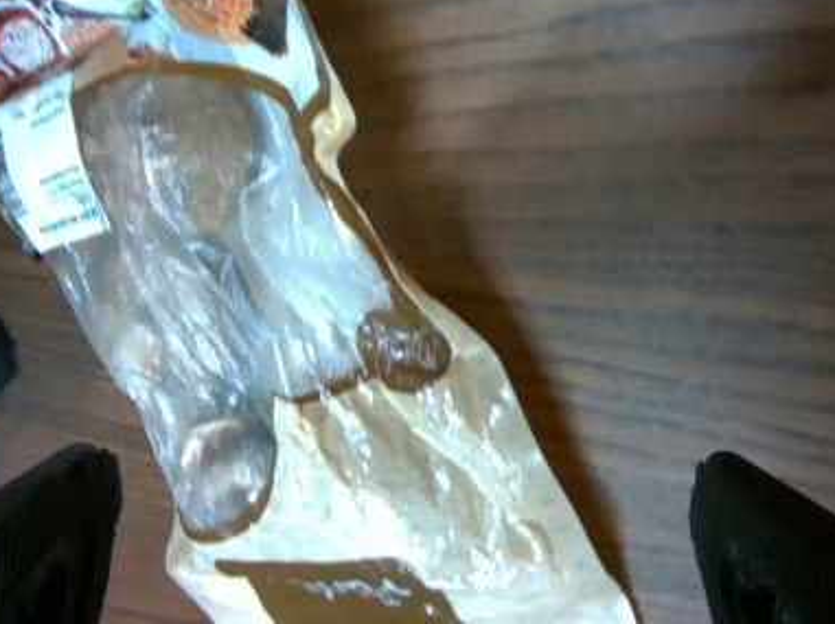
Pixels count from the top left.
[INFO] left or right from the gripper to the packet @ (145, 110): Left.
[INFO] forward TCP travel left to the packet @ (145, 110): 8 cm.
